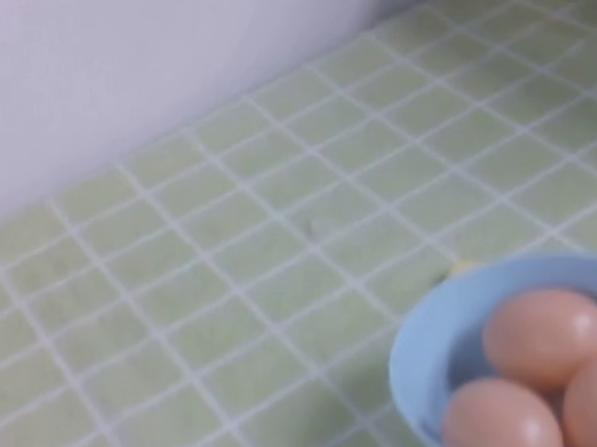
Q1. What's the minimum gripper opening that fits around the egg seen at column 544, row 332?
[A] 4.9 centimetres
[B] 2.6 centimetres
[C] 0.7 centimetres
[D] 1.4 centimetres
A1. A

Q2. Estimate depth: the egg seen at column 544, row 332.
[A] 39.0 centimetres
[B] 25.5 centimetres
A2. A

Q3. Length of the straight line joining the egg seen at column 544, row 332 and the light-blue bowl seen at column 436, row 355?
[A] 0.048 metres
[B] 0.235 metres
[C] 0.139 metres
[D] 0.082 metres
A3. A

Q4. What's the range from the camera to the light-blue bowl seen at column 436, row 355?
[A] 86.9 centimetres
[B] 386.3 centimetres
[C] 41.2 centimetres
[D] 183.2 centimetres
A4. C

